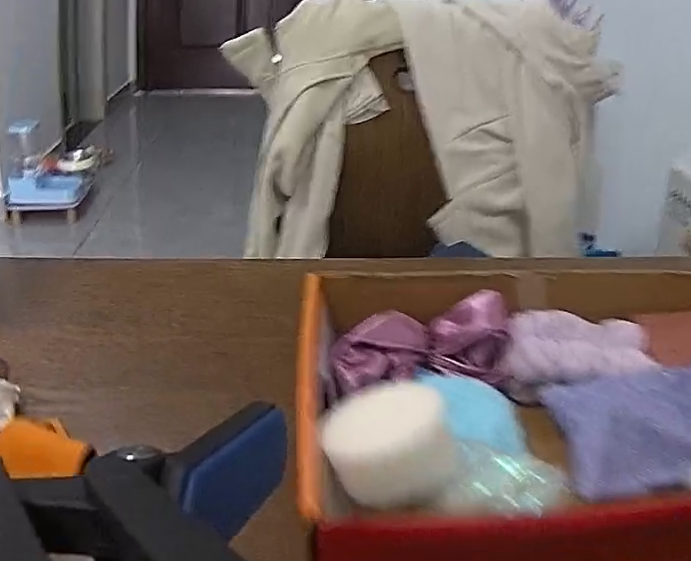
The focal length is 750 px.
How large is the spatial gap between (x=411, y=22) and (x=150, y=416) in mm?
820

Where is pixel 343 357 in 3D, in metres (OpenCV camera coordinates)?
(-0.002, 0.044, 0.431)

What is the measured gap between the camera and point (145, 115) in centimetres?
406.8

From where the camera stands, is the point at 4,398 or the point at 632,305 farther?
the point at 632,305

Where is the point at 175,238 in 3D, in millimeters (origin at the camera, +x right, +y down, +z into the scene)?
(-592, -137, 2538)

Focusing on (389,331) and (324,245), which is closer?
(389,331)

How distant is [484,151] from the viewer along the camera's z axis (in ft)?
3.603

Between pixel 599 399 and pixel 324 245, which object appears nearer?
pixel 599 399

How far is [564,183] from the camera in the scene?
3.613 ft

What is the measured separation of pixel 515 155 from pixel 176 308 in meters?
0.687

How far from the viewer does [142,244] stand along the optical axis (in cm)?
248.7

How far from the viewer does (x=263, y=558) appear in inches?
13.50

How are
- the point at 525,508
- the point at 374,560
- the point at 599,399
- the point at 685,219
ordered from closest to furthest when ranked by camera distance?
the point at 374,560, the point at 525,508, the point at 599,399, the point at 685,219

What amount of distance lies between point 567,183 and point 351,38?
15.78 inches

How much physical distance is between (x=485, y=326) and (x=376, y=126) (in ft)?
2.342

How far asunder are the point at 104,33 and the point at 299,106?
3.203m

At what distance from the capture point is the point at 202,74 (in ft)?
14.869

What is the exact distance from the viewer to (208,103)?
4324 mm

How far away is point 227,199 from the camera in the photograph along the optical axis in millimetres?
2888

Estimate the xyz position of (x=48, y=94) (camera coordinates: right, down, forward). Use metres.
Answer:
(-1.366, -0.793, 3.088)

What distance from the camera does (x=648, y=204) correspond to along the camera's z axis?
1.632m

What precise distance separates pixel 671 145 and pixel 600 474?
4.405 ft

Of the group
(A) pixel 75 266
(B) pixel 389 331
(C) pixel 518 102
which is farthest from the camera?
(C) pixel 518 102
